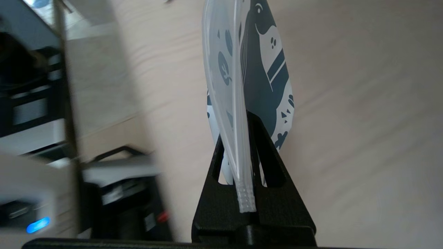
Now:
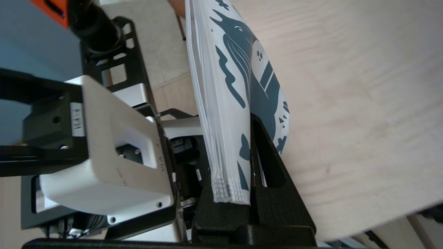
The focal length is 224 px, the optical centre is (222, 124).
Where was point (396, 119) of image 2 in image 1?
[324, 166]
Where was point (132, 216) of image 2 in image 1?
out of view
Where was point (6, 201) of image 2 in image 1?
out of view
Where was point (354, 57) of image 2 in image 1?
hidden
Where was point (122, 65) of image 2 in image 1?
[41, 100]
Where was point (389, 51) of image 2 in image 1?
[314, 76]
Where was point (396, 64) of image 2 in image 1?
[322, 93]
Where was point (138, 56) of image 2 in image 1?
[61, 89]
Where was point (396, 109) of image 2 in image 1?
[323, 152]
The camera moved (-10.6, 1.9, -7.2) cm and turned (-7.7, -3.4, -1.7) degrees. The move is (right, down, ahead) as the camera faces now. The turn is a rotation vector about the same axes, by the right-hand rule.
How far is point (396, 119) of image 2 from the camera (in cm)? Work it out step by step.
In image 1: (324, 166)
Lens distortion: small
Corrected for the turn = (324, 166) rotated by (7.7, 3.4, 1.7) degrees = (338, 139)
Parallax in x = 338 − 396 = -58 px
Pixels from centre = 338 − 222 = 116 px
Depth = (focal length × move right − pixels from centre × move ahead) ÷ parallax = (224 × (-10.6) − 116 × (-7.2)) ÷ (-58) = (-2374.4 − (-835.2)) ÷ (-58) = -1539.2 ÷ (-58) = 26.5 cm
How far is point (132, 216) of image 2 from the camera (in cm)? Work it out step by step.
In image 1: out of view, so can't triangulate
Depth ≈ 43.1 cm
